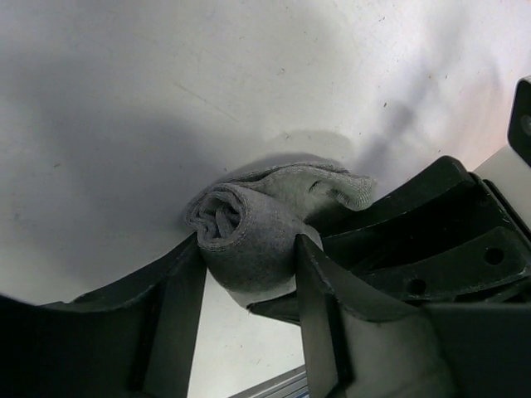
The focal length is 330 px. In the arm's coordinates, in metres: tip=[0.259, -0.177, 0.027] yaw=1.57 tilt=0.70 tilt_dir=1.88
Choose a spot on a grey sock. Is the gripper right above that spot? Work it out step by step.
Grey sock: pixel (247, 219)
Where the gripper would land: (251, 239)
Gap right in the image ≈ -0.007 m
Gap up in the image ≈ 0.023 m
Image right, in the arm's axes = (cos(yaw), sin(yaw)) = (cos(1.57), sin(1.57)) = (0.001, 1.000)
Image up, in the arm's axes = (-sin(yaw), cos(yaw)) = (-1.000, 0.001)
Move = gap right × image right + gap up × image up = -0.007 × (0.001, 1.000) + 0.023 × (-1.000, 0.001) = (-0.023, -0.007) m
Target = tip + move = (0.259, -0.177) + (-0.023, -0.007) = (0.236, -0.184) m
Distance to move = √((-0.023)² + (-0.007)²) = 0.024 m
Lined up (within 0.02 m)? 0.024 ≥ 0.02, so no
